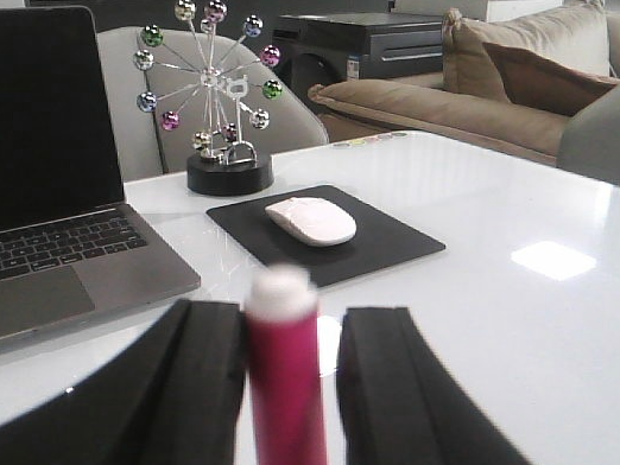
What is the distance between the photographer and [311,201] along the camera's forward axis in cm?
58.6

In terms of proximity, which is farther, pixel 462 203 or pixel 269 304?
pixel 462 203

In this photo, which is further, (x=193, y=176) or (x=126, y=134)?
(x=126, y=134)

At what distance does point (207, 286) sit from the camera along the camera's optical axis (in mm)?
482

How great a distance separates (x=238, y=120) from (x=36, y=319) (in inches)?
13.37

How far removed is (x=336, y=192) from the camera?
0.676 meters

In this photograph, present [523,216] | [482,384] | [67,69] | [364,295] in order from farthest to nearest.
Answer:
[523,216], [67,69], [364,295], [482,384]

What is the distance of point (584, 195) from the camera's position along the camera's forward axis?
0.668 meters

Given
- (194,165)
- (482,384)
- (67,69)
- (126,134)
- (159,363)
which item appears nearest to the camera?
(159,363)

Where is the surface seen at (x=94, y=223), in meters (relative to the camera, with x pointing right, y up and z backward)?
(-0.212, 0.009, -0.572)

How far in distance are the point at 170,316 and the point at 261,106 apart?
82.8 centimetres

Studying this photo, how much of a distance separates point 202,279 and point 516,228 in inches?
12.36

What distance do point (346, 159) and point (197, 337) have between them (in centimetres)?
70.8

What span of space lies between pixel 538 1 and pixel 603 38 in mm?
285

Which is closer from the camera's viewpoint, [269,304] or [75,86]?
[269,304]

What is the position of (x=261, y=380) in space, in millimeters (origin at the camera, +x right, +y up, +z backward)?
(-9, -28, -114)

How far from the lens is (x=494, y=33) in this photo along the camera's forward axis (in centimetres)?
164.4

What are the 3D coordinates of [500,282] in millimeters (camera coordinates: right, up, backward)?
(157, -41, -487)

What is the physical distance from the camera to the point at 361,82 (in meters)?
1.647

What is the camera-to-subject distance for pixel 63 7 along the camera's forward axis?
0.552 m

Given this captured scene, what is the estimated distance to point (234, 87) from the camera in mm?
656

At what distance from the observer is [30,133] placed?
559 mm

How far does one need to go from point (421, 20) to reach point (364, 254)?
1608 mm
